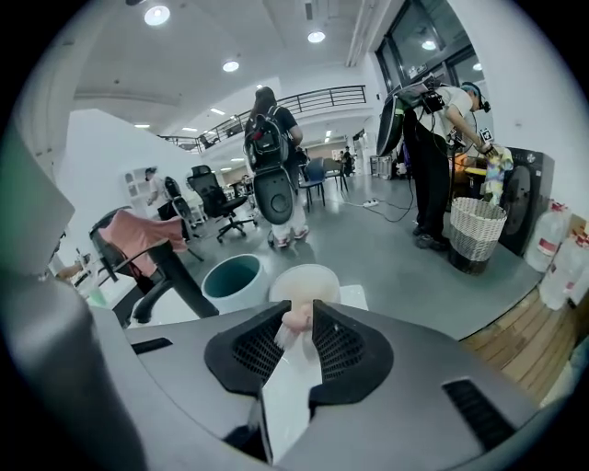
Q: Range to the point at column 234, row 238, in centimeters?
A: roughly 187.8 centimeters
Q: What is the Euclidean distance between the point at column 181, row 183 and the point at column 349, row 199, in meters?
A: roughly 4.423 meters
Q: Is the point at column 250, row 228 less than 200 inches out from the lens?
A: yes
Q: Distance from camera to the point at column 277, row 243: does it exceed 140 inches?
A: no
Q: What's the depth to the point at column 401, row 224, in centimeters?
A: roughly 129.2 centimeters
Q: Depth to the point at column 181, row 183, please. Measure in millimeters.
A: roughly 3115 millimeters
